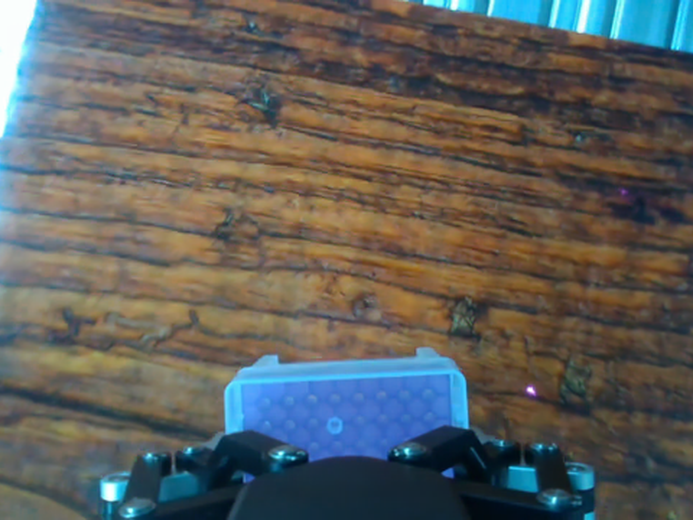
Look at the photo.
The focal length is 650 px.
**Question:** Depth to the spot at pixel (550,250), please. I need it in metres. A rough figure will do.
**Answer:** approx. 0.40 m

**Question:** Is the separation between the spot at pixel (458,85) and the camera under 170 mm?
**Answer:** no

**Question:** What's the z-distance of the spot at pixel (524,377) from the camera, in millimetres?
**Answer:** approx. 394 mm

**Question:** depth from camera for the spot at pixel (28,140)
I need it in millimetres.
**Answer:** approx. 391 mm

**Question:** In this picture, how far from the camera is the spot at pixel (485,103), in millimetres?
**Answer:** approx. 397 mm

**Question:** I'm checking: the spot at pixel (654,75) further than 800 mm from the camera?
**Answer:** no

